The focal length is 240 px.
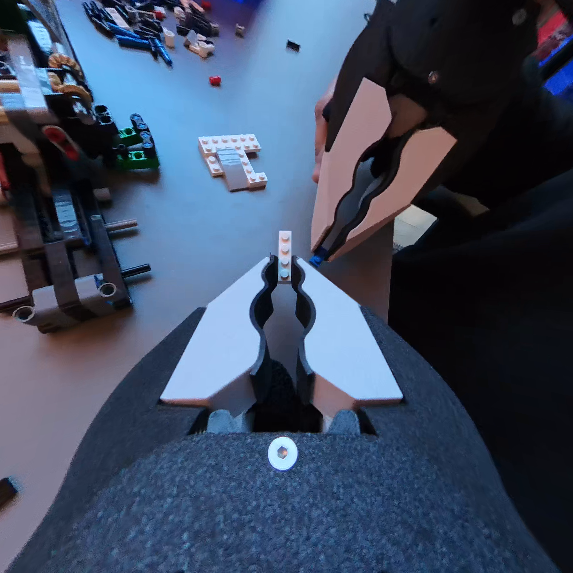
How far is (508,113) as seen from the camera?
211mm

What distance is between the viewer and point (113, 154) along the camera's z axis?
15.2cm

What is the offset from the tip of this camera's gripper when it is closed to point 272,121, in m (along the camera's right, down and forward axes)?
(-0.013, -0.143, 0.077)

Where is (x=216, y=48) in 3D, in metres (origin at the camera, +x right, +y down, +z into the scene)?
(-0.070, -0.237, 0.239)

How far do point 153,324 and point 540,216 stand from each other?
0.976 feet

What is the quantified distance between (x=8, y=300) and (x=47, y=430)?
0.07 m

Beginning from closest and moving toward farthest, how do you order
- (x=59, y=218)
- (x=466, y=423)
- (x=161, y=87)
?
(x=466, y=423), (x=59, y=218), (x=161, y=87)

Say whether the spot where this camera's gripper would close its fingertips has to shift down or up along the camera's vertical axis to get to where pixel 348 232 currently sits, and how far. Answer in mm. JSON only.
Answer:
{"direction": "up", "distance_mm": 21}

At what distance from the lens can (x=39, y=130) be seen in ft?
0.39

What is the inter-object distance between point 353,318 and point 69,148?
0.18 m

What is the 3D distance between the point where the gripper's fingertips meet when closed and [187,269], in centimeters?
6.5

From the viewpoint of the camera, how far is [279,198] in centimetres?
20.1

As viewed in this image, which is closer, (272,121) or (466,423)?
(466,423)

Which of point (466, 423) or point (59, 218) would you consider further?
point (59, 218)

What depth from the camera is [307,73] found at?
0.27 metres

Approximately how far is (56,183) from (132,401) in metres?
0.14

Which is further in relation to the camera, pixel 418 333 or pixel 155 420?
pixel 418 333

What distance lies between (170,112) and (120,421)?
22.9 centimetres

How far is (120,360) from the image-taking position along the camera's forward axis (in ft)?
0.43

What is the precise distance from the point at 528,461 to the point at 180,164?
11.54 inches

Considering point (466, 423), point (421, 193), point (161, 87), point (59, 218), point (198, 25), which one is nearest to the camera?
point (466, 423)

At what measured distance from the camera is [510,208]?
8.82 inches

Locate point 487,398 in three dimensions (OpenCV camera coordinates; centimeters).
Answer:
(13.5, 7.6, 16.2)

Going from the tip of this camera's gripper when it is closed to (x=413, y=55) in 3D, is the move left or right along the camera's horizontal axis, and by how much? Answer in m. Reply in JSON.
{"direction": "right", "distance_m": 0.066}

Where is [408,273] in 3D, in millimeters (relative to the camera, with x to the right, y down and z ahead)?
(131, -14, 258)

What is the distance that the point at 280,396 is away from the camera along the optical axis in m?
0.15

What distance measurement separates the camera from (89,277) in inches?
4.63
